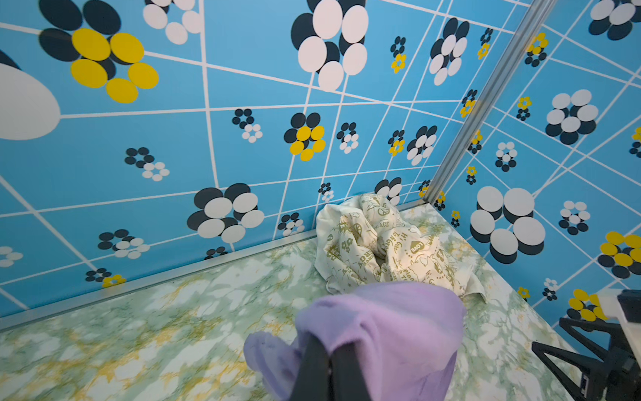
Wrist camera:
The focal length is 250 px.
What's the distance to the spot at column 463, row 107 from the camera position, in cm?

approximately 72.1cm

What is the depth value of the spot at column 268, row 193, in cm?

approximately 58.9cm

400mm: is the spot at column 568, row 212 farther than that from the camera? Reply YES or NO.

YES

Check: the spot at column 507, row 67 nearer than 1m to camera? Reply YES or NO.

YES

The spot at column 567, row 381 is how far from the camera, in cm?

approximately 35.4cm

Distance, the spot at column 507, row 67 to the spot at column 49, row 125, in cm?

approximately 95.9cm

